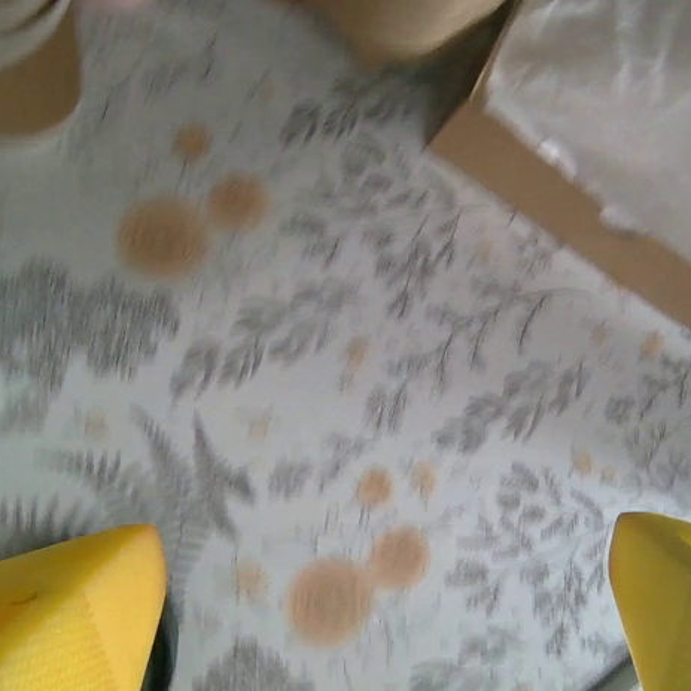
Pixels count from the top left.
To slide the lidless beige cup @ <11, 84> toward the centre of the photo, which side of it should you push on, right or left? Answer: Left.
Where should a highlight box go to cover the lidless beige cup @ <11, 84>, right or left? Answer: Left.
